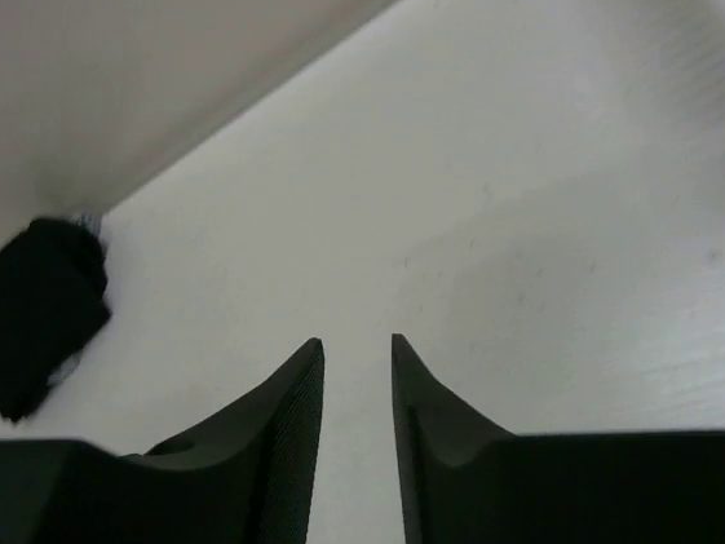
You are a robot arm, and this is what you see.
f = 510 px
> Report the depth value at the black folded garment near column 29, row 318.
615 mm
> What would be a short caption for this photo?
Gripper above a mostly bare surface
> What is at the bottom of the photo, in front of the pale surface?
Two dark gripper fingers
> Depth estimate for the spot at column 111, row 288, please.
608 mm
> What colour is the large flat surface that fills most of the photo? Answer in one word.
White
> I need to know which of the spot at column 57, row 381 and the spot at column 308, row 200 is farther from the camera.
The spot at column 57, row 381
